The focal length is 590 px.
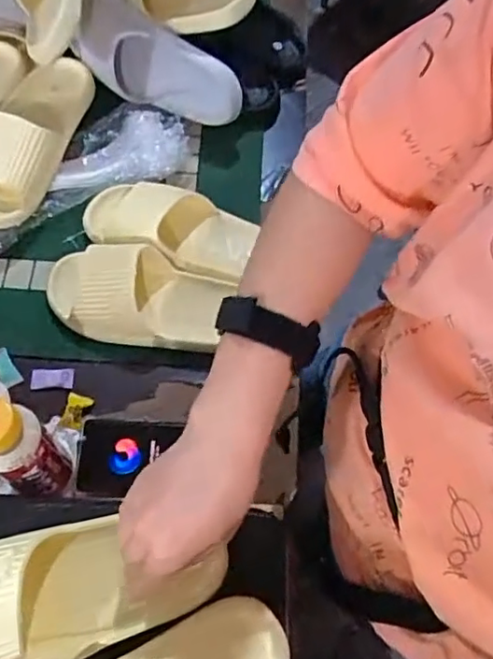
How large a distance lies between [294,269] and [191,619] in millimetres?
274

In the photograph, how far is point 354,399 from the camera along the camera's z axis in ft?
1.409

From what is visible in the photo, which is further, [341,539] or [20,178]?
[20,178]

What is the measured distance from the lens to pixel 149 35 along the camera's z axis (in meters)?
0.711

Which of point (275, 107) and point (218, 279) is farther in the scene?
point (275, 107)

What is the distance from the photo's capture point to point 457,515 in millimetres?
314

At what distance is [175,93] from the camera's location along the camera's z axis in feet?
2.460

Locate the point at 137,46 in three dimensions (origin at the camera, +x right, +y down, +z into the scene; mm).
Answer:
(-134, -348, 715)

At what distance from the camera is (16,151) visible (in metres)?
0.679

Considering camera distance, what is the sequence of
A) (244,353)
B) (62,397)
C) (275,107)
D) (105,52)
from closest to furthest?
(244,353), (62,397), (105,52), (275,107)

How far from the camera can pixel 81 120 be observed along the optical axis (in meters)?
0.761

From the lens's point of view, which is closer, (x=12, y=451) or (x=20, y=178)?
(x=12, y=451)

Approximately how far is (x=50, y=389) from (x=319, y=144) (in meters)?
0.420

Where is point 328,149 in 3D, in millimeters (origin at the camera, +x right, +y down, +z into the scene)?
(48, -106, 344)

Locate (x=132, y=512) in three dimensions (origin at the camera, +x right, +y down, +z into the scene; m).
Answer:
(-0.074, 0.118, 0.384)

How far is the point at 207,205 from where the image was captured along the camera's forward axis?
27.93 inches

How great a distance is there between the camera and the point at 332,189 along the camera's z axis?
35.5 cm

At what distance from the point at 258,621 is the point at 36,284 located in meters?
0.447

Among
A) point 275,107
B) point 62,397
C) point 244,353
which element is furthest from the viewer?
point 275,107

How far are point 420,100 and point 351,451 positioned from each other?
0.806 ft

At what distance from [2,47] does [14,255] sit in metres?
0.300

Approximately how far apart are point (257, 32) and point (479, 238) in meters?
0.663

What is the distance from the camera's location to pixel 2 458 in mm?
465
